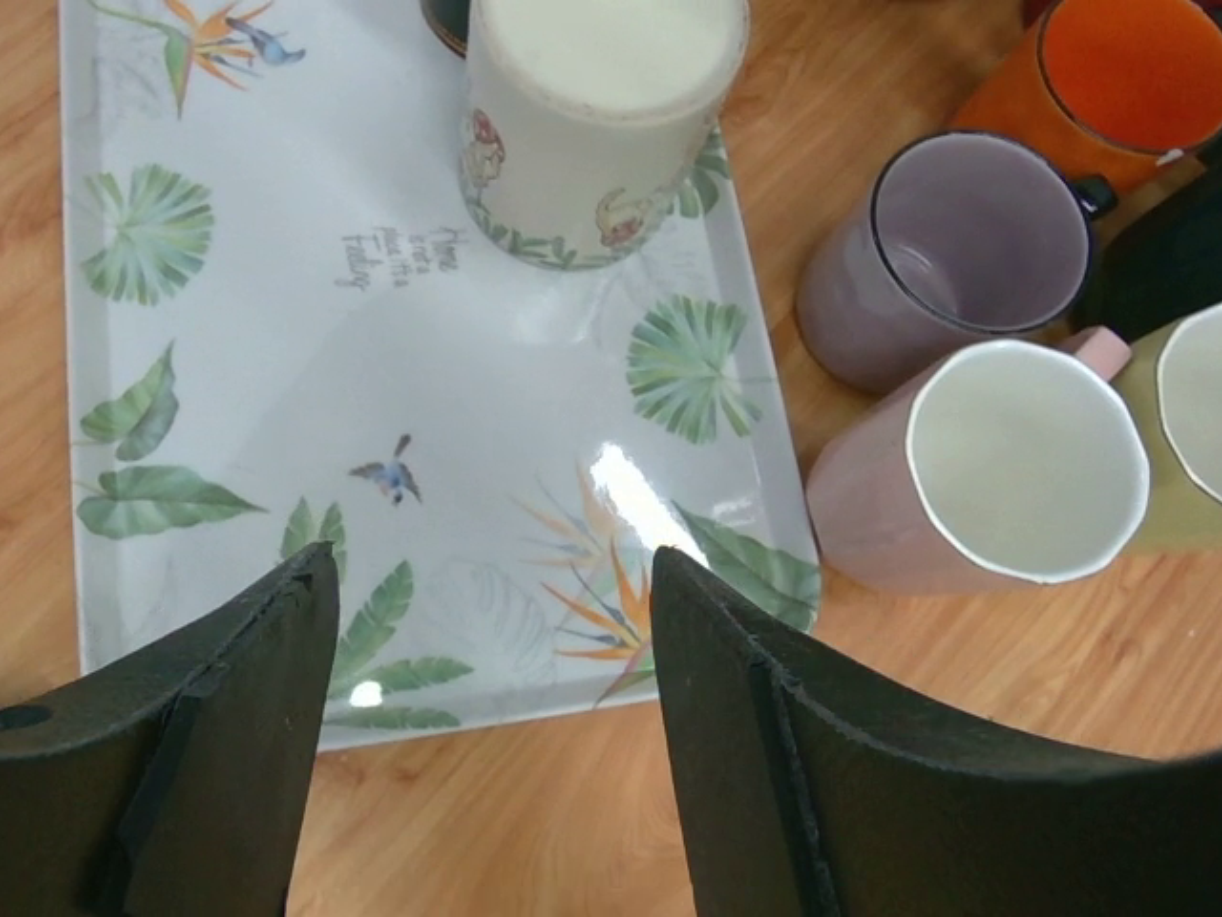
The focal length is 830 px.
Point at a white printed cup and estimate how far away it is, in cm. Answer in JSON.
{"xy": [589, 123], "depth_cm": 28.8}
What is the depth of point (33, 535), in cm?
35.3
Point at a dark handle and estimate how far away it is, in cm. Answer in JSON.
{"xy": [1095, 191], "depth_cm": 33.9}
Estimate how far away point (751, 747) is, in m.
0.093
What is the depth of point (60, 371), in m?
0.371
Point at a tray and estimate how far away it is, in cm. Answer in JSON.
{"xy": [436, 405], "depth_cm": 37.2}
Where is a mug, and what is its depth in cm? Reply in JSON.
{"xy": [976, 491], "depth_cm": 31.9}
